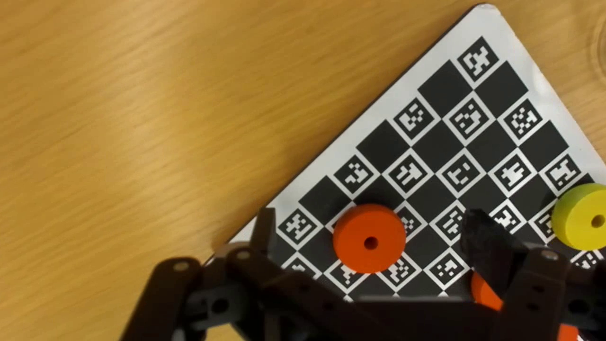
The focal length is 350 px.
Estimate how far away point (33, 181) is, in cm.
18.5
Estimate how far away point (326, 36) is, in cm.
16.6
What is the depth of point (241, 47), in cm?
16.7
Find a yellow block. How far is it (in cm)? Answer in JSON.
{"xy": [579, 210], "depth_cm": 18.0}
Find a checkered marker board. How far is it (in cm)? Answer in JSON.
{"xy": [466, 141], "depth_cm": 17.5}
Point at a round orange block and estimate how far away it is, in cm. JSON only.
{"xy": [369, 236], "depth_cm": 17.6}
